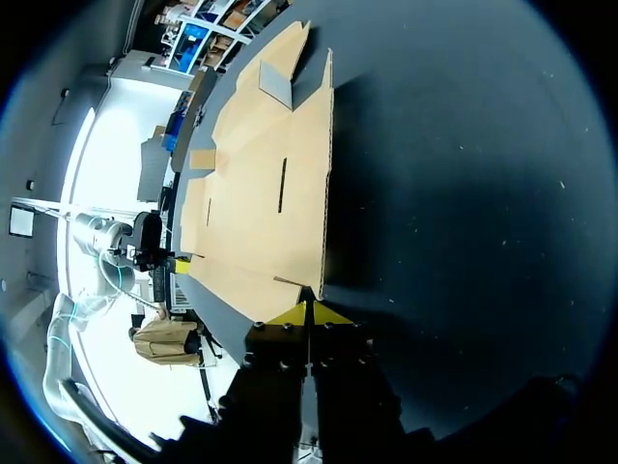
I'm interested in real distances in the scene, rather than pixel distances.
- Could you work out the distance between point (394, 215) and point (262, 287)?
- 4.1 inches
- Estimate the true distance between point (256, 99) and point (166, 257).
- 12.7 inches
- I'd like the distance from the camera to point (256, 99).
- 8.6 inches
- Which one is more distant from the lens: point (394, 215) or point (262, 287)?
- Point (262, 287)
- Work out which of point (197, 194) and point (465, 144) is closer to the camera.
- Point (465, 144)
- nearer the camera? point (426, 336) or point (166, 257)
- Point (426, 336)
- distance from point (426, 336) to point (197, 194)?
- 15.1 inches
